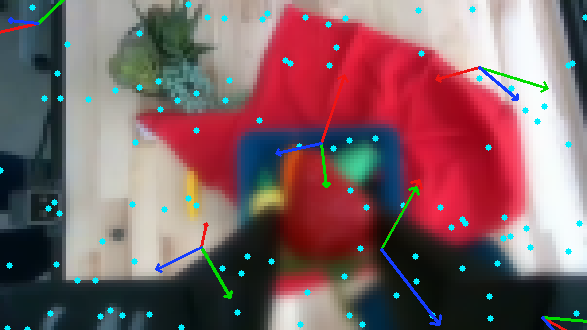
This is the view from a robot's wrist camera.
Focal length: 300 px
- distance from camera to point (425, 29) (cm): 42.3
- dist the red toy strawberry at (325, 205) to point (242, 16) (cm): 43.0
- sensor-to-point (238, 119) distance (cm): 41.3
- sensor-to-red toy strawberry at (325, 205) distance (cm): 9.1
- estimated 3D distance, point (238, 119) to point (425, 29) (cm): 29.2
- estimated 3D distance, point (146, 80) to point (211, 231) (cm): 20.9
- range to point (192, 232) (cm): 40.9
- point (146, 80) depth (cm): 36.8
